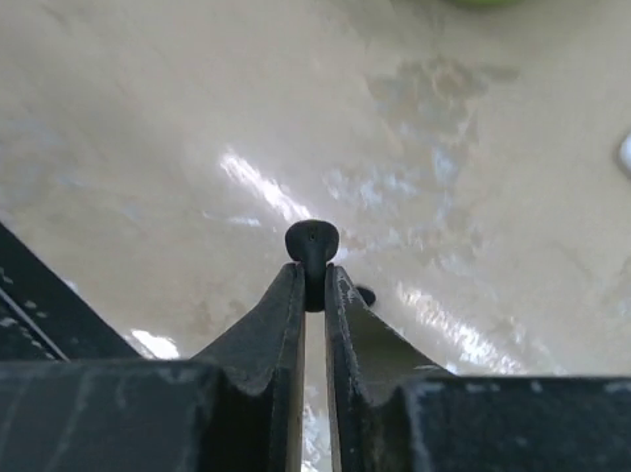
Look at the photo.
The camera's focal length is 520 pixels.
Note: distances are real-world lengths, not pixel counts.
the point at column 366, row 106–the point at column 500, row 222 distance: 0.133m.
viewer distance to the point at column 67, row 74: 0.440m.
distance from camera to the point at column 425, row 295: 0.353m.
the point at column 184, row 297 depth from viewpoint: 0.372m.
